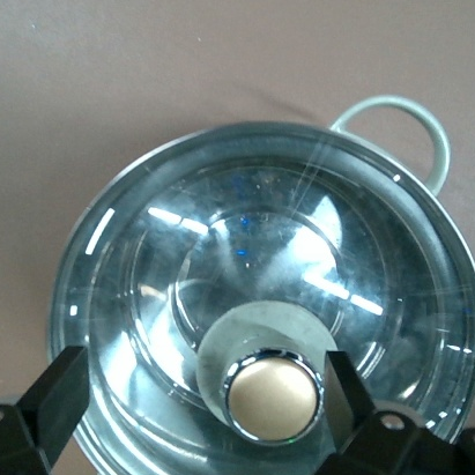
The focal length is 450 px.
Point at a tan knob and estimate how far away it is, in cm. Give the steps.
Location: (273, 395)
Edge pixels: (272, 356), (272, 442)
Apparent size = 442 - 356 = 86 px
True size ≈ 3.8 cm
Depth = focal length * true size / apparent size = 450 * 3.8 / 86 = 19.9 cm
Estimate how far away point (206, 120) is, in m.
0.365
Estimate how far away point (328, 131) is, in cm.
22.8
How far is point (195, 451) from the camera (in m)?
0.269
